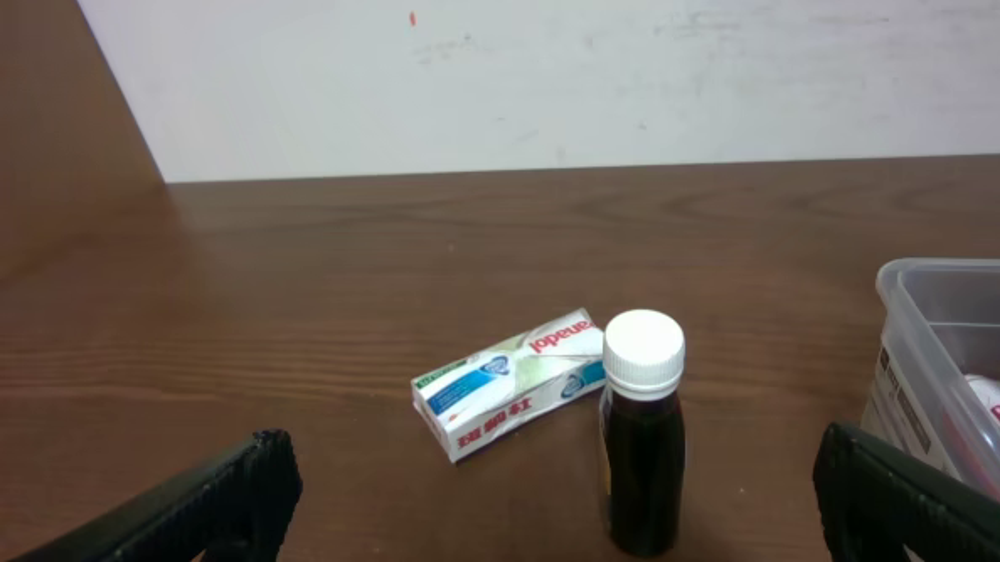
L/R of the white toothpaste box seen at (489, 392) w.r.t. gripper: left
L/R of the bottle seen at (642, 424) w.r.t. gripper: right
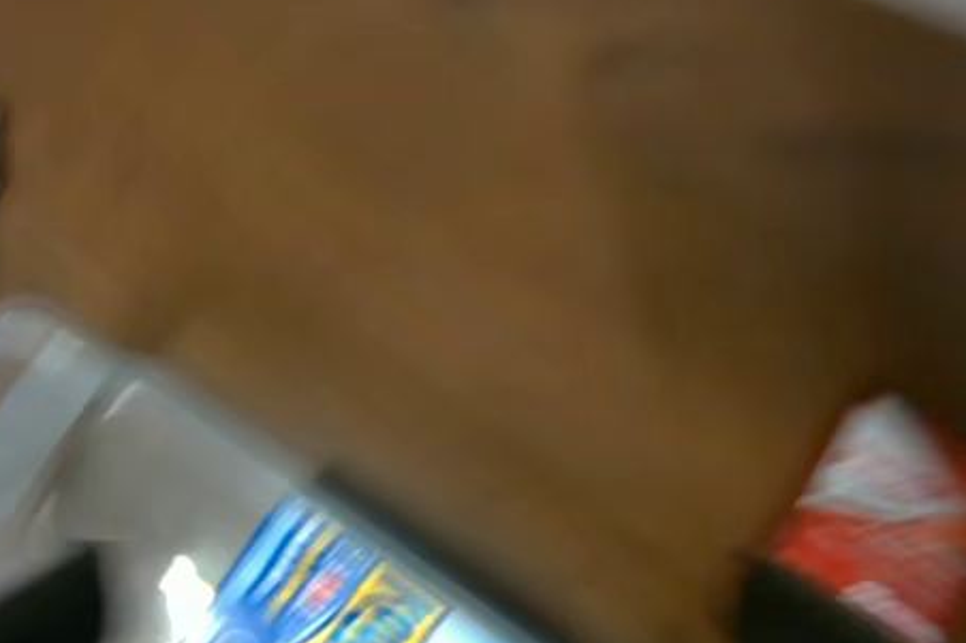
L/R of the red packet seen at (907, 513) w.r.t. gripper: right
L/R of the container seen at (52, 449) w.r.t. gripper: left
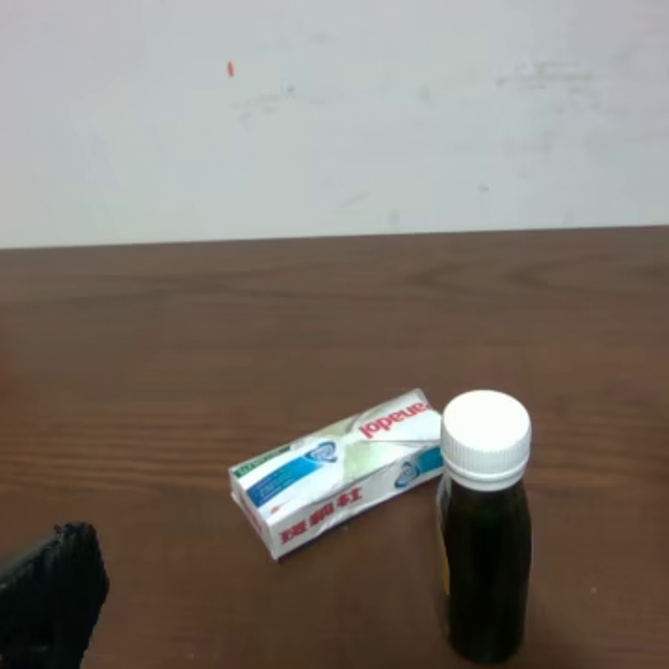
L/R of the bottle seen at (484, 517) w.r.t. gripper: right
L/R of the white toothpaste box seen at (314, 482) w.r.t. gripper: left
